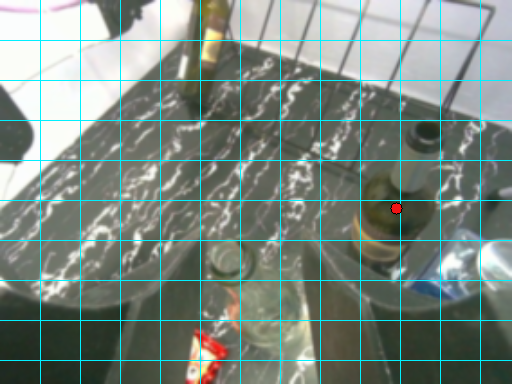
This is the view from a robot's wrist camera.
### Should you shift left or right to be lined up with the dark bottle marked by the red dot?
right

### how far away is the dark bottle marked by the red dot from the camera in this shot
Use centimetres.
30.0 centimetres

